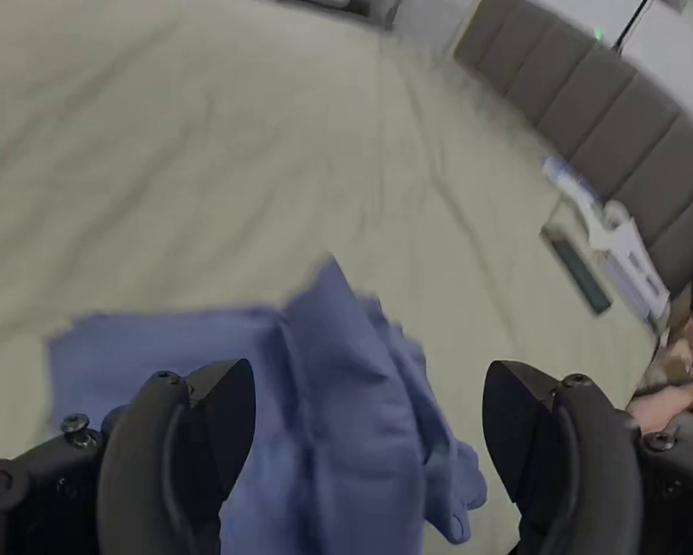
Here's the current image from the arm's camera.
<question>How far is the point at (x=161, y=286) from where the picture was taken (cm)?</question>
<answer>Around 21.3 cm.</answer>
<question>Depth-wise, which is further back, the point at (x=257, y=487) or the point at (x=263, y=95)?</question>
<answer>The point at (x=263, y=95) is further.</answer>
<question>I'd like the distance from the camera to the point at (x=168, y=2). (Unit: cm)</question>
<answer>About 48.6 cm.</answer>
